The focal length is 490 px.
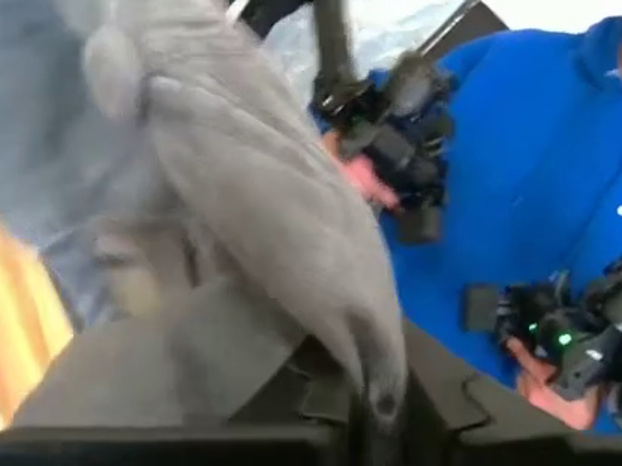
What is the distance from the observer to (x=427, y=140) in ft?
2.104

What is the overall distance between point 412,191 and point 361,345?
614mm

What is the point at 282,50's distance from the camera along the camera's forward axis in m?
2.468

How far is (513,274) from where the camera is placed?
2.067ft

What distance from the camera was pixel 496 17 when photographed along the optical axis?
202.4cm

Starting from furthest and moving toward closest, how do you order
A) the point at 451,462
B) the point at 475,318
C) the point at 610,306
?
the point at 475,318 → the point at 610,306 → the point at 451,462

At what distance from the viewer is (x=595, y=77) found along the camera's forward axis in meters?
0.638

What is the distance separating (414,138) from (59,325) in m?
0.467

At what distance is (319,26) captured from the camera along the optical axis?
2.185 ft

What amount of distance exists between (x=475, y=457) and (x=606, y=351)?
504 millimetres

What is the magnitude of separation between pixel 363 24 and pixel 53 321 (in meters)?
2.085

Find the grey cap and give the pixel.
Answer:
(236, 185)

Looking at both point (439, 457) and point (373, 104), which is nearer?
point (439, 457)

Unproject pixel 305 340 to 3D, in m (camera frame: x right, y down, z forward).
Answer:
(-0.001, 0.019, 0.085)

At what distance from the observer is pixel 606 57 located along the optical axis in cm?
63.6

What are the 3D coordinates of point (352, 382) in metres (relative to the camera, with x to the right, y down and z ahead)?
(0.006, 0.023, 0.074)

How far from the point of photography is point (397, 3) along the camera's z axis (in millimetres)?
2185

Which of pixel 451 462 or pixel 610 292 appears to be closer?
pixel 451 462
